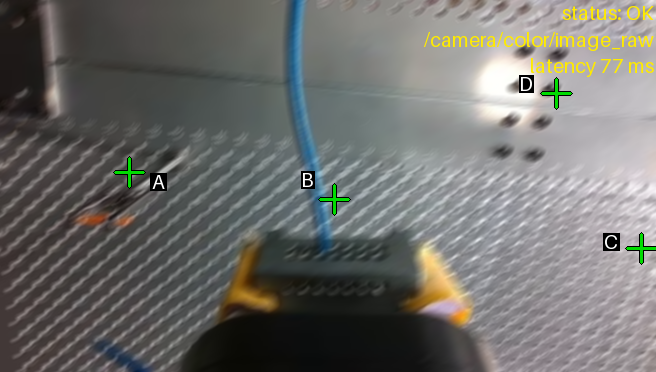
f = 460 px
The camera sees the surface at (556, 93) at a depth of 0.421m.
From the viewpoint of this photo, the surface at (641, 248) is 0.474m away.
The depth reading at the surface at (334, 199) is 0.456m.
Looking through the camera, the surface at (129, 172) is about 0.446m away.
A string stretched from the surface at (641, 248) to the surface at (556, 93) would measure 0.191m.
